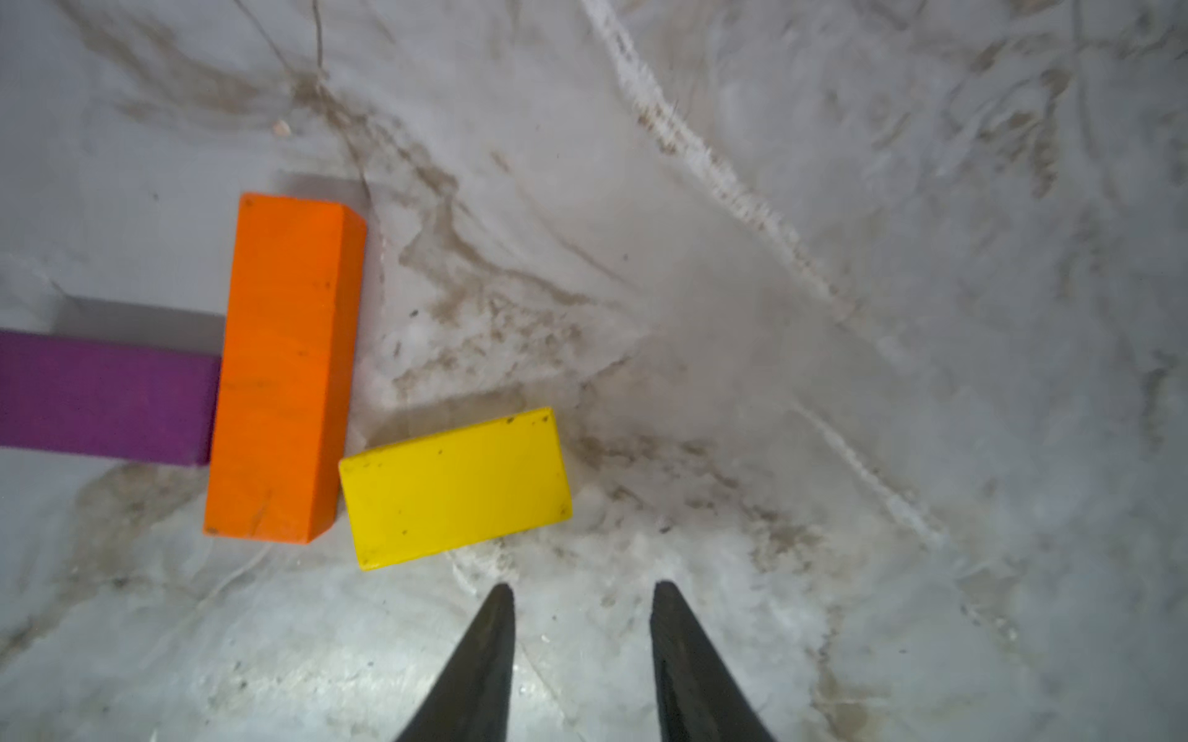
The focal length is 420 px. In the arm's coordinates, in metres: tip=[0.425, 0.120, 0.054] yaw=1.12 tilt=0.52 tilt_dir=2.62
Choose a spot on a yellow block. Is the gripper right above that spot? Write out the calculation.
Yellow block: at (455, 487)
Going straight down, the gripper lands at: (582, 545)
Offset right in the picture ~ -0.036 m
Offset up in the picture ~ 0.020 m
Picture right, in the arm's axes = (cos(yaw), sin(yaw)) = (cos(1.12), sin(1.12)) = (0.436, 0.900)
Picture up, in the arm's axes = (-sin(yaw), cos(yaw)) = (-0.900, 0.436)
Move = offset right * picture right + offset up * picture up = -0.036 * (0.436, 0.900) + 0.020 * (-0.900, 0.436) = (-0.034, -0.024) m
Target = tip + move = (0.425, 0.120) + (-0.034, -0.024) = (0.391, 0.096) m
Length of the move = sqrt((-0.034)**2 + (-0.024)**2) = 0.042 m
Lined up (within 0.02 m)? 0.042 >= 0.02, so no
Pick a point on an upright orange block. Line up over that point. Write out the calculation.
Upright orange block: at (283, 366)
Going straight down, the gripper lands at: (582, 545)
Offset right in the picture ~ -0.083 m
Offset up in the picture ~ 0.052 m
Picture right, in the arm's axes = (cos(yaw), sin(yaw)) = (cos(1.12), sin(1.12)) = (0.436, 0.900)
Picture up, in the arm's axes = (-sin(yaw), cos(yaw)) = (-0.900, 0.436)
Move = offset right * picture right + offset up * picture up = -0.083 * (0.436, 0.900) + 0.052 * (-0.900, 0.436) = (-0.083, -0.052) m
Target = tip + move = (0.425, 0.120) + (-0.083, -0.052) = (0.342, 0.068) m
Length of the move = sqrt((-0.083)**2 + (-0.052)**2) = 0.098 m
Already lined up (within 0.02 m)? 0.098 >= 0.02, so no
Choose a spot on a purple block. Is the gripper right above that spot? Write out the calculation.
Purple block: at (103, 398)
Going straight down, the gripper lands at: (582, 545)
Offset right in the picture ~ -0.129 m
Offset up in the picture ~ 0.043 m
Picture right, in the arm's axes = (cos(yaw), sin(yaw)) = (cos(1.12), sin(1.12)) = (0.436, 0.900)
Picture up, in the arm's axes = (-sin(yaw), cos(yaw)) = (-0.900, 0.436)
Move = offset right * picture right + offset up * picture up = -0.129 * (0.436, 0.900) + 0.043 * (-0.900, 0.436) = (-0.095, -0.097) m
Target = tip + move = (0.425, 0.120) + (-0.095, -0.097) = (0.330, 0.023) m
Length of the move = sqrt((-0.095)**2 + (-0.097)**2) = 0.136 m
Lined up (within 0.02 m)? 0.136 >= 0.02, so no
